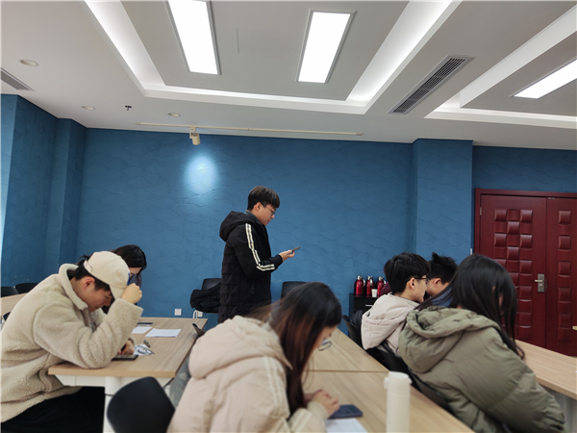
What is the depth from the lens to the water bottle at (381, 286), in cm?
548.6
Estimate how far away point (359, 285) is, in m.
5.425
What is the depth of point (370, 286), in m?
5.425
